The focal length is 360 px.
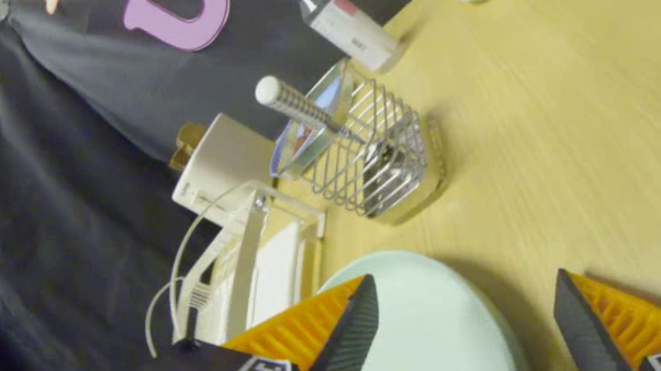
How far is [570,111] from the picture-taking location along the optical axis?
0.169 metres

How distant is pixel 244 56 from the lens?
87.1 cm

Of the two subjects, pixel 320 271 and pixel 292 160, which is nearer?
pixel 292 160

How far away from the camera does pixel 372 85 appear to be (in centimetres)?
25.5

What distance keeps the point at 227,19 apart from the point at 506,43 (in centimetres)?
75.6

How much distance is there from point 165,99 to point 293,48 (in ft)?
1.512

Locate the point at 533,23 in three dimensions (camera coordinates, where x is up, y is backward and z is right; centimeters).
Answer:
(15.3, -23.0, 15.6)

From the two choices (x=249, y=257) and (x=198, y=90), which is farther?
(x=198, y=90)

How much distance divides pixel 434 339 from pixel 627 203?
133 millimetres

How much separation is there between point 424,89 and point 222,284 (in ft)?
1.779

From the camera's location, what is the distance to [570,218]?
0.145 meters

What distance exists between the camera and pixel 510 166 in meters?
0.195

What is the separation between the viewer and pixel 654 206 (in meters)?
0.107

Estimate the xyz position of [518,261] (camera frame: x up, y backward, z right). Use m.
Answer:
(-0.048, -0.162, 0.092)

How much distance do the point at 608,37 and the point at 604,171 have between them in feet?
0.372

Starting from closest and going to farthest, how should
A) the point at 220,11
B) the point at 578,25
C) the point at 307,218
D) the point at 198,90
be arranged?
the point at 578,25 < the point at 307,218 < the point at 220,11 < the point at 198,90

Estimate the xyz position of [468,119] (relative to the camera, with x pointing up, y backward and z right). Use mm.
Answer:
(57, -249, 102)

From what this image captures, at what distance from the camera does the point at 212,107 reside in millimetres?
1012

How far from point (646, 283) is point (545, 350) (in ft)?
0.191

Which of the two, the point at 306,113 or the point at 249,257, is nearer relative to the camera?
the point at 306,113

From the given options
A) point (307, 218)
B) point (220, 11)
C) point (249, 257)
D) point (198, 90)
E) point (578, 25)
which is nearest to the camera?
point (578, 25)

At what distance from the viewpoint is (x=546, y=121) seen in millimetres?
183

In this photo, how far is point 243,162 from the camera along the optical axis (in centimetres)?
63.3
